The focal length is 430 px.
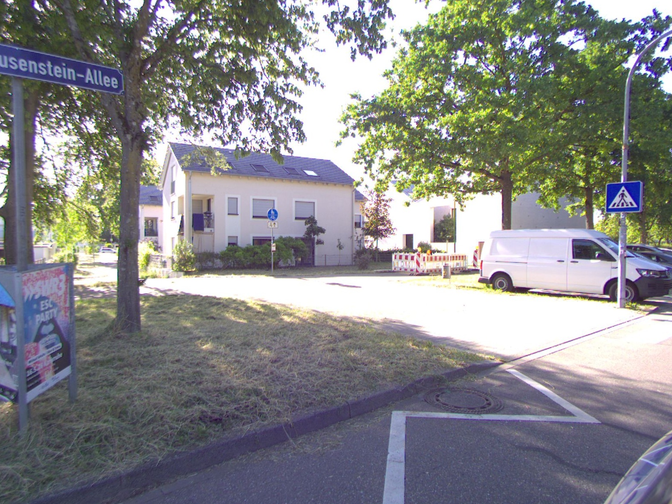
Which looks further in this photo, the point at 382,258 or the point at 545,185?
the point at 382,258

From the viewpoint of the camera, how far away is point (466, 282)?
55.0 feet

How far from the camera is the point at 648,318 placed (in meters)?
9.59

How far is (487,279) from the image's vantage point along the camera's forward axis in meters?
15.2

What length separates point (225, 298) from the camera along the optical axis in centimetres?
1036

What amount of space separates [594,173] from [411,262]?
37.2 feet

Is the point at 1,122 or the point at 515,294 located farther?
the point at 515,294

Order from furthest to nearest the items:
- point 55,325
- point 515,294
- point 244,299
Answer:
1. point 515,294
2. point 244,299
3. point 55,325

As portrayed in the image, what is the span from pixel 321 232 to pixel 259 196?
6.18 m

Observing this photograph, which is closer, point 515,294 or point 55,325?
point 55,325

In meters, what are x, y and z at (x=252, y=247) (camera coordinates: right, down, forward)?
(-6.00, -0.32, 30.17)

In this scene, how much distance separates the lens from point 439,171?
2047 cm

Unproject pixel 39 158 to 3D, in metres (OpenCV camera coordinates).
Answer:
(-11.21, -3.41, 15.52)

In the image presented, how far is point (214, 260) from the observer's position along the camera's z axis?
1135 inches

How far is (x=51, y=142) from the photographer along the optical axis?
17.8m

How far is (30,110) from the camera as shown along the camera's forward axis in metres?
2.83

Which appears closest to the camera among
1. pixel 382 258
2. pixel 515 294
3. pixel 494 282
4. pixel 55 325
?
pixel 55 325

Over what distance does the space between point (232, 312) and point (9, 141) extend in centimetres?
1029

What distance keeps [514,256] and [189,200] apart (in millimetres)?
23022

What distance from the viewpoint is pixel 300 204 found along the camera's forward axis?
3526 centimetres

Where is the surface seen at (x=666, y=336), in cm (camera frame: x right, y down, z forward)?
(557, 138, 767)

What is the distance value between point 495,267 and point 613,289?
3.47 meters

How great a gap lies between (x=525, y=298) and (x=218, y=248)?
23.8m
